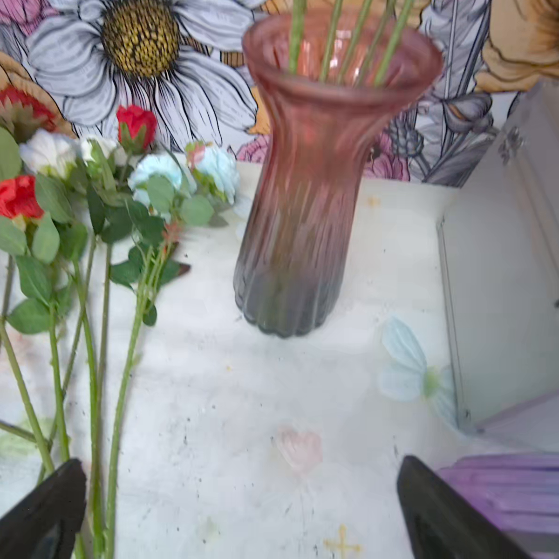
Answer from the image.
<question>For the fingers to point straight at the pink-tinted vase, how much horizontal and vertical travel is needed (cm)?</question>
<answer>4.1 centimetres right / 9.0 centimetres up.</answer>
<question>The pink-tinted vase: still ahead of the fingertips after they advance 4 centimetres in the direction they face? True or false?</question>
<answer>True.</answer>
